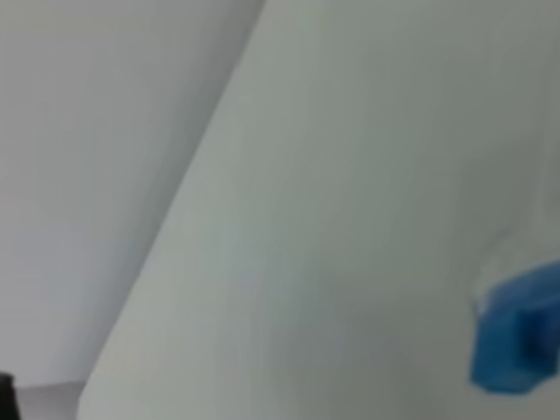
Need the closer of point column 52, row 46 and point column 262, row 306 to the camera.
Measured from the camera, the closer of point column 52, row 46 and point column 262, row 306 is point column 262, row 306.

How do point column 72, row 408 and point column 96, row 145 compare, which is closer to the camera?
Of the two, point column 72, row 408 and point column 96, row 145, the one nearest the camera is point column 96, row 145.

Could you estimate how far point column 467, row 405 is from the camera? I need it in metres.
Relative to the camera, point column 467, row 405 sits at a depth of 0.255 m.

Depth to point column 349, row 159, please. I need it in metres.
Point column 349, row 159 appears at a camera distance of 0.291 m.

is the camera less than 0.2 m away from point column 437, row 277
no

